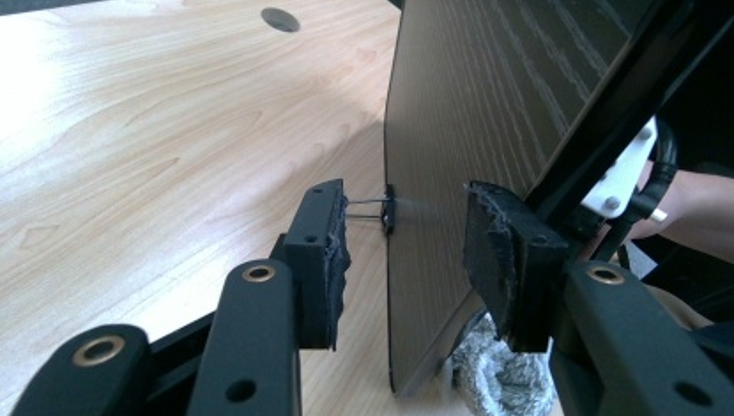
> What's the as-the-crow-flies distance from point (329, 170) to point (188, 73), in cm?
16.0 cm.
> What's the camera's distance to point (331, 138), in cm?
38.3 cm.
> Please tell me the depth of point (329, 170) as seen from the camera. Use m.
0.357 m.
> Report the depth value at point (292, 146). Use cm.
35.5 cm.
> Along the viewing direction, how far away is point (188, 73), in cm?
35.4 cm.
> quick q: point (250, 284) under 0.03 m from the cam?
Nope.
